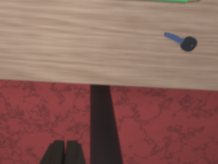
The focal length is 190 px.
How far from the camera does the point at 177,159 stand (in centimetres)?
147.6

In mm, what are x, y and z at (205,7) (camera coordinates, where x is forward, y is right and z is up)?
(295, 138, 109)

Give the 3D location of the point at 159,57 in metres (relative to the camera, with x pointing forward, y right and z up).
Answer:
(0.327, 0.081, 0.040)

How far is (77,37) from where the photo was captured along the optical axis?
0.298 meters

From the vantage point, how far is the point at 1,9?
26.6 cm

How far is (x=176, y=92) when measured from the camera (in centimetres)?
119.3

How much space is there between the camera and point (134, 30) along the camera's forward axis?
0.988 ft

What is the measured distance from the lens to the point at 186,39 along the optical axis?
1.024 ft

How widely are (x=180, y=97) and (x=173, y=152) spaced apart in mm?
466

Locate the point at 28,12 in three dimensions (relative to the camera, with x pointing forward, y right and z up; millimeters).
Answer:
(272, -119, 103)

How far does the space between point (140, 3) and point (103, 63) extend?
4.19 inches

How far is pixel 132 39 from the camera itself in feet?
1.009

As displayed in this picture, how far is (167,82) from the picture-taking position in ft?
1.154

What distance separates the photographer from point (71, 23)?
0.939 ft
